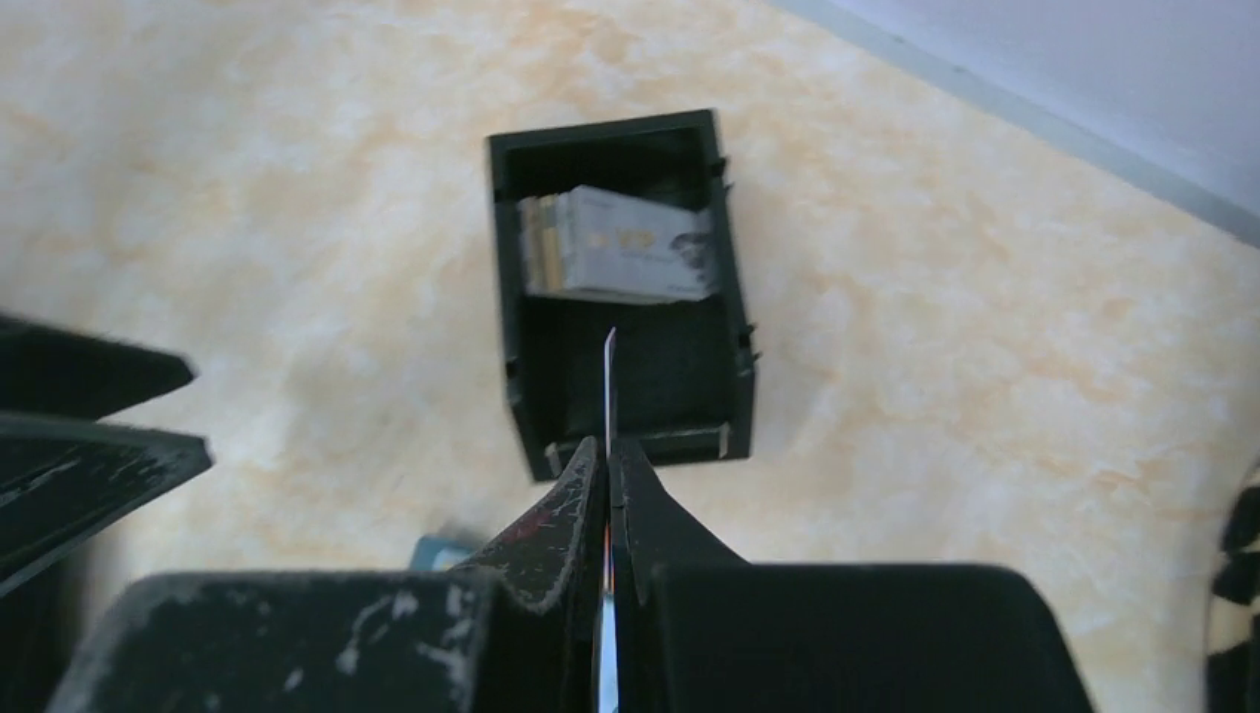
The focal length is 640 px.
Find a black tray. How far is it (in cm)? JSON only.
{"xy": [650, 156], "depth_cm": 35.0}
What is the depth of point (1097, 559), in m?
0.364
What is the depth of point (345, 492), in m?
0.379
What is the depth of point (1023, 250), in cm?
39.7
